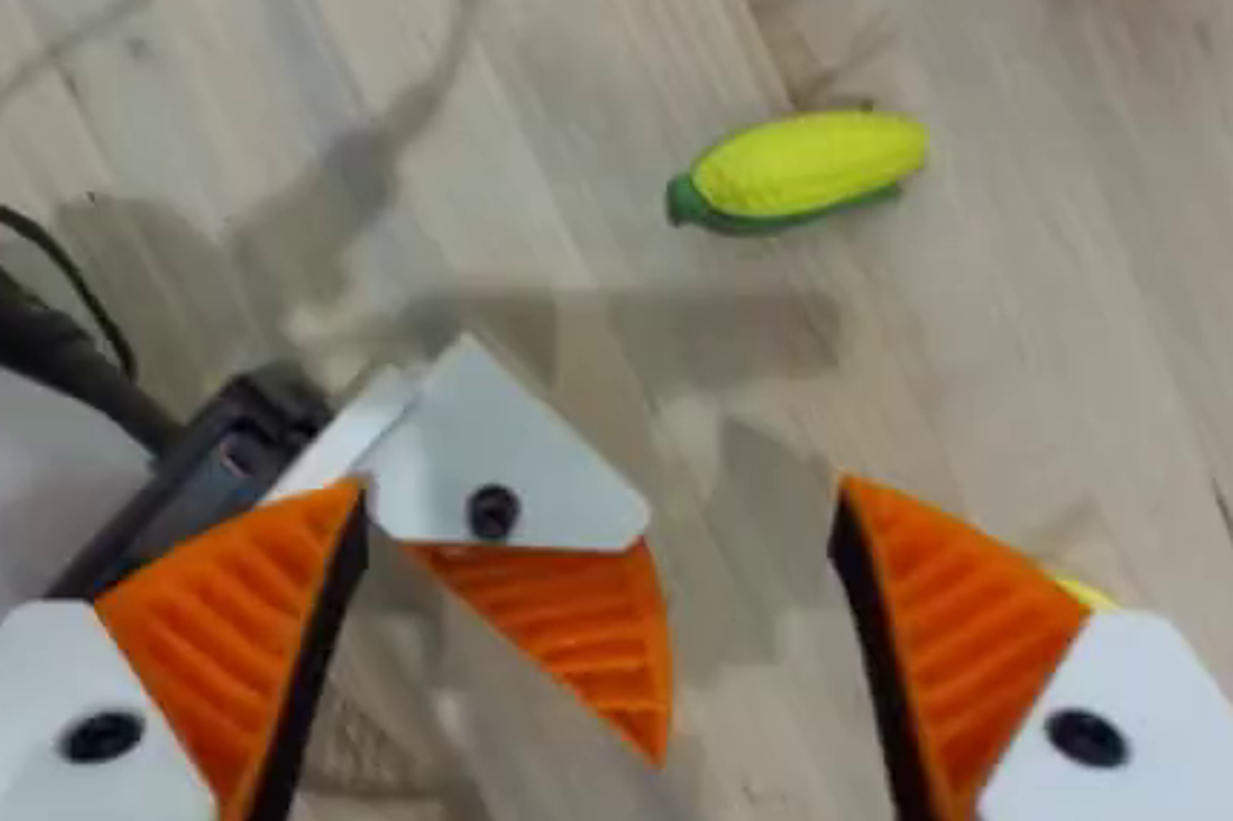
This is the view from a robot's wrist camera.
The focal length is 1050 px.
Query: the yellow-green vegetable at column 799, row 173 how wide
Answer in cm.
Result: About 3.5 centimeters.
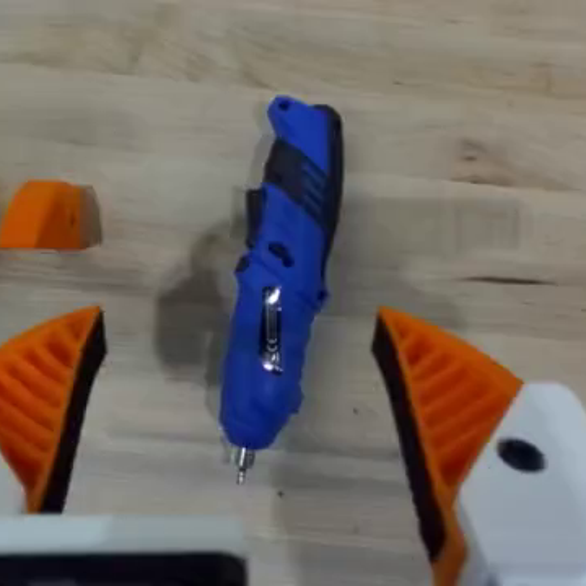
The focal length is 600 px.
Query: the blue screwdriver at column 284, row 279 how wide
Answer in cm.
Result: About 5.4 centimeters.
